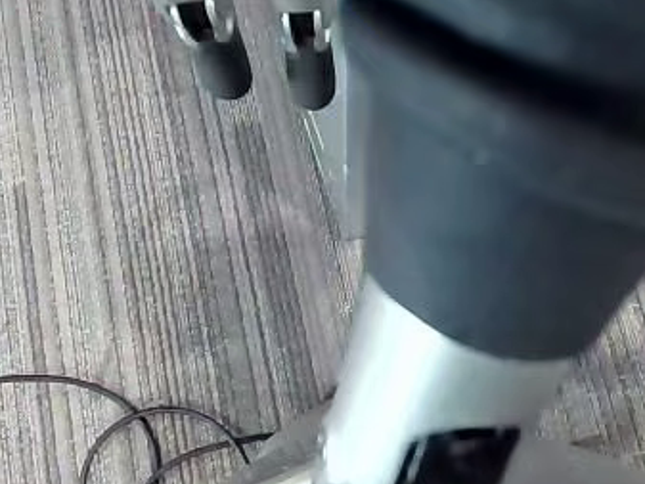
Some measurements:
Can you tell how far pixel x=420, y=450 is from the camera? 7.1 cm.
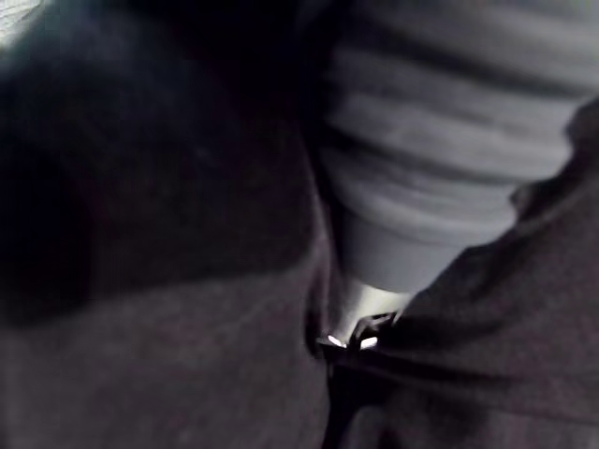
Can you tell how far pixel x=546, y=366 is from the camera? 8.0 cm.
